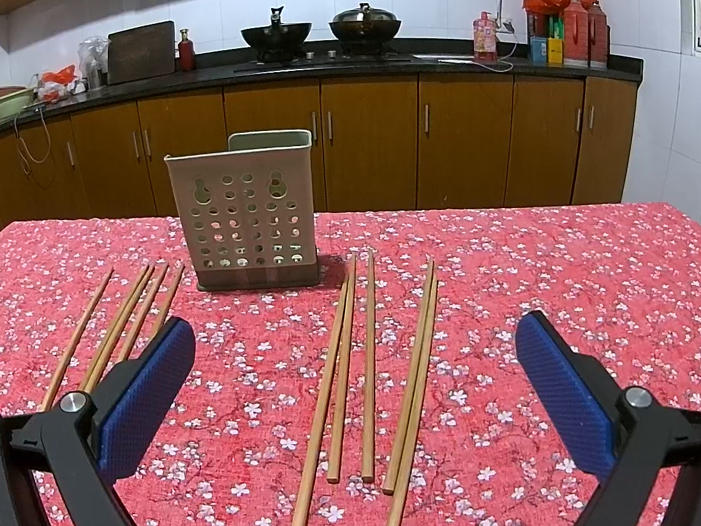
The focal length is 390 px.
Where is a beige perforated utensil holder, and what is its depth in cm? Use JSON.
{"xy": [244, 202], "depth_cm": 33.8}
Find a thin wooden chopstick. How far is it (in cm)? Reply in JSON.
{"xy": [414, 352], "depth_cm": 28.6}
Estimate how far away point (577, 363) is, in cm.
7.8
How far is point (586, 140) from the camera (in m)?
1.580
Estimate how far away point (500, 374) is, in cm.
26.1
